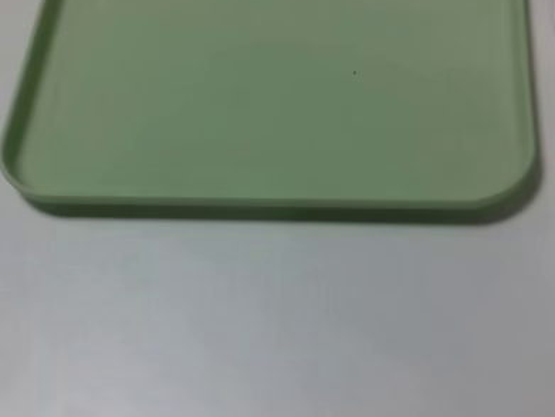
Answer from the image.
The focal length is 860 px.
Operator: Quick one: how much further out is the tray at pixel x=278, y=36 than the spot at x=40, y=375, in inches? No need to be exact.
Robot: Roughly 3 in farther from the camera.
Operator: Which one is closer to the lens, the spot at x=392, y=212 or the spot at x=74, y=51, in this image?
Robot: Pretty sure it's the spot at x=392, y=212.
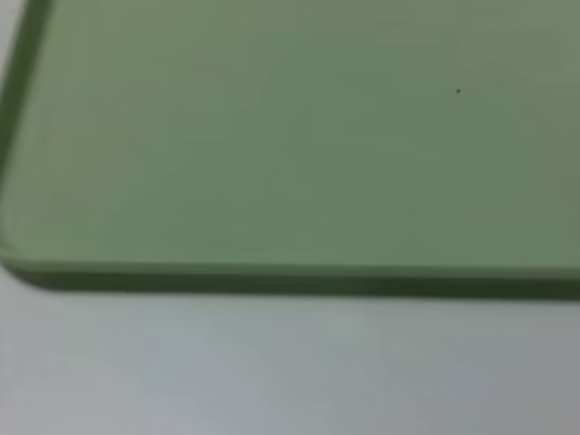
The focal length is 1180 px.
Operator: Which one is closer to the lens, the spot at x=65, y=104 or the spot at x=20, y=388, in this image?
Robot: Pretty sure it's the spot at x=20, y=388.
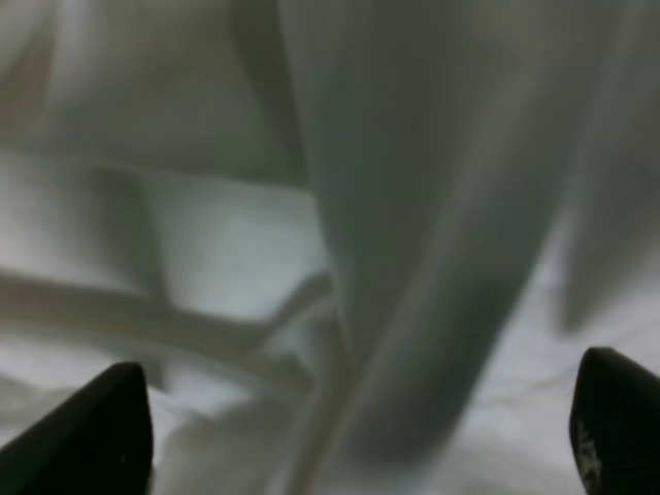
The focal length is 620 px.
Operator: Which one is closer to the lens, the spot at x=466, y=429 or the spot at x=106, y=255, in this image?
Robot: Pretty sure it's the spot at x=106, y=255.
